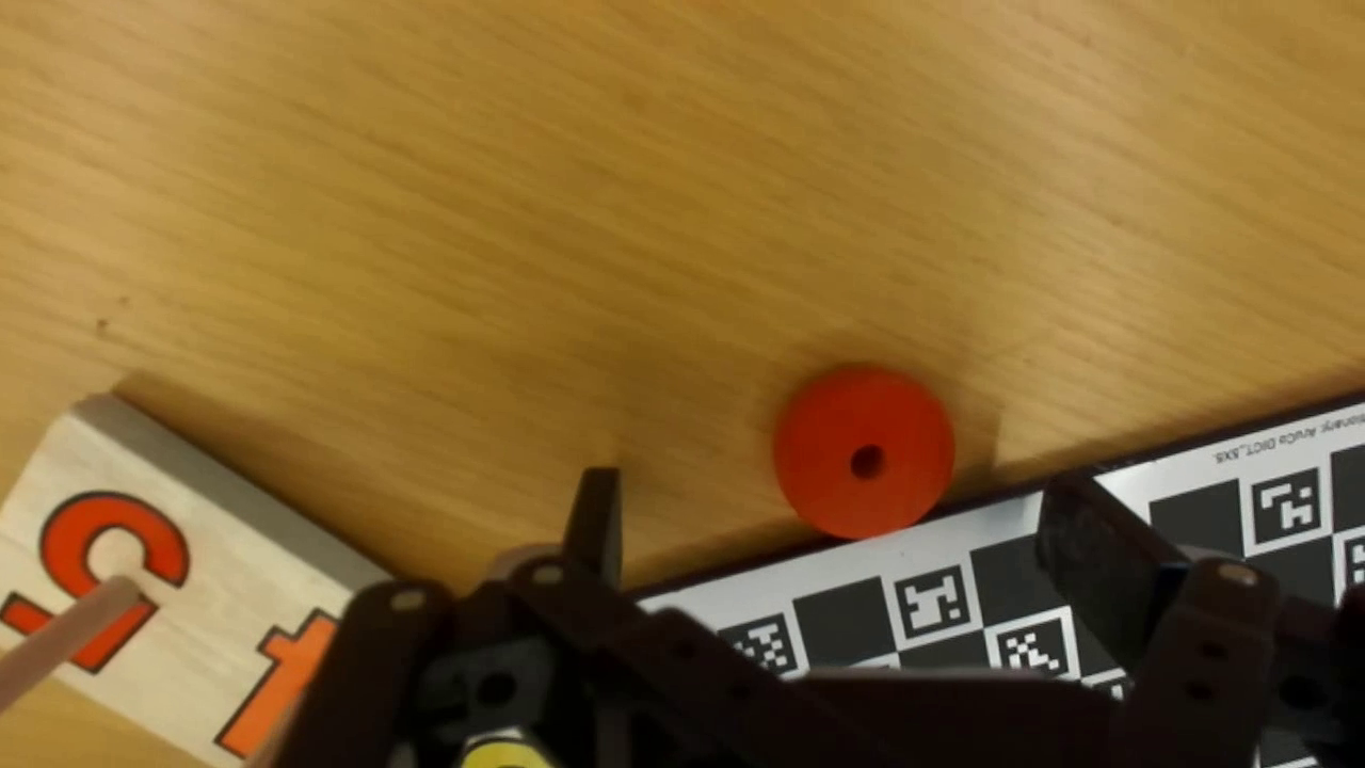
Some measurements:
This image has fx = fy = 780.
- So how far away from us is the loose orange disc in this picture?
- 15.5 cm
- How much jaw opening does the loose orange disc require?
- 3.7 cm
- How far off is the peg block at (219, 581) from the loose orange disc at (842, 427)?
- 12.4 cm
- How far is the peg block from me, looking through this camera?
- 14.9 cm
- From this vantage point, how far off is the tabletop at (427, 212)?
- 14.5 cm
